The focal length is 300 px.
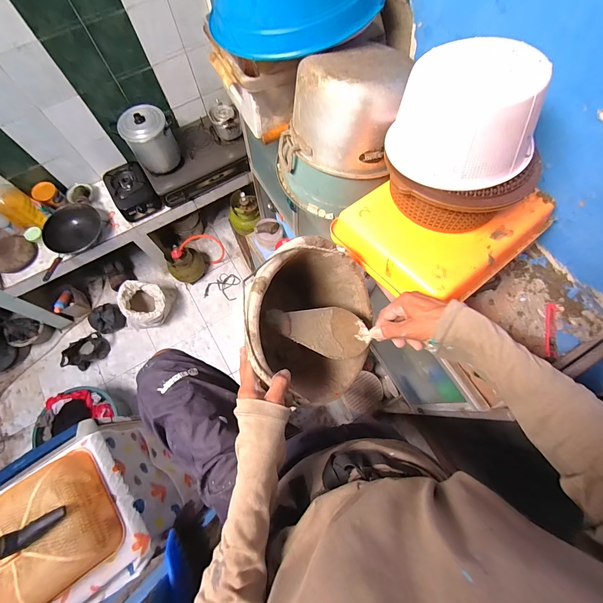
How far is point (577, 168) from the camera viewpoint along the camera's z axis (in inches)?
20.54

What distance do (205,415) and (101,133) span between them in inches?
80.38

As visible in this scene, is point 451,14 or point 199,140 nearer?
point 451,14

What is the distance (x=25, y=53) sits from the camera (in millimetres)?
1387

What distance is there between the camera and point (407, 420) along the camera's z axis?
77.35 inches

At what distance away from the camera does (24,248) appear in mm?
1778

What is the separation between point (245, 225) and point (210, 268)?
70.7cm

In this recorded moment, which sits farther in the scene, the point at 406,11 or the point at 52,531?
the point at 52,531

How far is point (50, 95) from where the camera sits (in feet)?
5.112

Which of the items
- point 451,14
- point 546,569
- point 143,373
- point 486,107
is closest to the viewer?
point 546,569

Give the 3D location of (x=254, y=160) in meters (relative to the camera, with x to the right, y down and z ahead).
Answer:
(-0.165, -0.496, 1.066)

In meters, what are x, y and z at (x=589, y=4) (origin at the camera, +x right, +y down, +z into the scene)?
(0.399, -0.412, 0.419)

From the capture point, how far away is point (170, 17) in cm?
157.8

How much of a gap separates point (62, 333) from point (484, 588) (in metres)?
2.863

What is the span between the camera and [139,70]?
166.3cm

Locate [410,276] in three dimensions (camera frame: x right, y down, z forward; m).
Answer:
(0.177, -0.040, 0.490)

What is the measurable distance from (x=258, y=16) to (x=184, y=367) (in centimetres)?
61.4

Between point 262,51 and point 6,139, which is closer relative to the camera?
point 262,51

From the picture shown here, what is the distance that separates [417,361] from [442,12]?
2.335ft

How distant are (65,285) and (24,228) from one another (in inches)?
20.17

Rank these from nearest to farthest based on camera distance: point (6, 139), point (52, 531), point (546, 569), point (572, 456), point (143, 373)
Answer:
point (546, 569) < point (572, 456) < point (143, 373) < point (52, 531) < point (6, 139)

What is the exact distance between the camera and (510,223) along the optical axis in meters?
0.526

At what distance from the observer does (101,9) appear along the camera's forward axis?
4.580 ft
